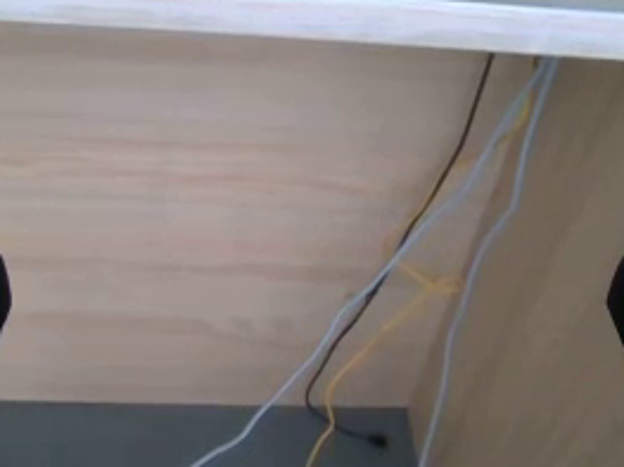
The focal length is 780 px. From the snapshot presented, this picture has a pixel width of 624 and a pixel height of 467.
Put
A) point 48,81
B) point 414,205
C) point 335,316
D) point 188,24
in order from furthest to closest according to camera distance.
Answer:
point 335,316 → point 414,205 → point 48,81 → point 188,24

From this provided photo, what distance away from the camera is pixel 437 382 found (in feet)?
4.053

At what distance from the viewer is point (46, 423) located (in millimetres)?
1286

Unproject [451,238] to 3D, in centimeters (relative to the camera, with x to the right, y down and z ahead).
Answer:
(18.9, 1.0, 110.5)

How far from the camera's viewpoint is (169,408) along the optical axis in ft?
4.366

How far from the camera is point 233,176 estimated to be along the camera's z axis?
1025 millimetres

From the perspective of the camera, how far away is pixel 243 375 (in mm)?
1300

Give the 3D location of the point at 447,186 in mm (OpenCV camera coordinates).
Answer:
(170, -56, 1039)

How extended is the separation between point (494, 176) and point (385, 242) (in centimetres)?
17.6

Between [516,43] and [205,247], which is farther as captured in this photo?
[205,247]

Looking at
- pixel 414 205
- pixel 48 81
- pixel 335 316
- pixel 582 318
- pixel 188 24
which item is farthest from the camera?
pixel 335 316

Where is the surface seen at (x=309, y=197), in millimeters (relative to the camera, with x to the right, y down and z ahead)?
(-3, -43, 1057)

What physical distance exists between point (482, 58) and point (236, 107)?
0.937 feet

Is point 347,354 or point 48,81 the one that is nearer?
point 48,81

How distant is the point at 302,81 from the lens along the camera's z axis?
942 millimetres

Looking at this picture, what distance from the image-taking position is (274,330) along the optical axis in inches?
48.35

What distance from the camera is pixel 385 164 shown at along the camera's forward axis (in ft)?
3.370

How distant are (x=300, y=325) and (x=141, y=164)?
0.372 m

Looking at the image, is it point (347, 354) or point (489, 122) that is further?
point (347, 354)

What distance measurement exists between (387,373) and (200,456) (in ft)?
1.102

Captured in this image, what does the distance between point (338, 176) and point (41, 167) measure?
37.2 cm

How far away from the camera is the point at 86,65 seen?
35.63 inches

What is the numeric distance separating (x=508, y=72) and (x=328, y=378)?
1.946ft
